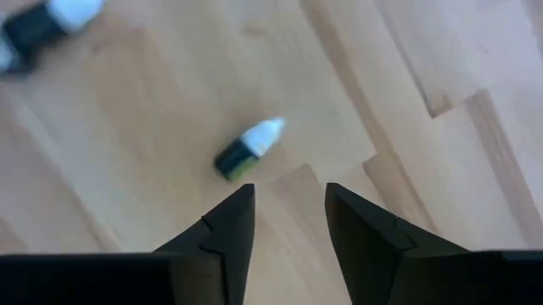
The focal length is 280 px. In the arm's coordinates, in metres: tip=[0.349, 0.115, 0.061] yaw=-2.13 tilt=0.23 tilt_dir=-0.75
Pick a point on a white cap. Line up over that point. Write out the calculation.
White cap: at (263, 135)
Spot straight below the gripper: (281, 164)
Offset right in the picture ≈ -0.012 m
Offset up in the picture ≈ 0.021 m
Picture right, in the arm's axes = (cos(yaw), sin(yaw)) = (cos(-2.13), sin(-2.13)) = (-0.531, -0.848)
Picture up, in the arm's axes = (-sin(yaw), cos(yaw)) = (0.848, -0.531)
Move = offset right × picture right + offset up × picture up = -0.012 × (-0.531, -0.848) + 0.021 × (0.848, -0.531) = (0.024, -0.001) m
Target = tip + move = (0.349, 0.115) + (0.024, -0.001) = (0.373, 0.114) m
Distance to move = √(0.024² + (-0.001)²) = 0.024 m
Lined up before the move (within 0.02 m)? 0.024 ≥ 0.02, so no
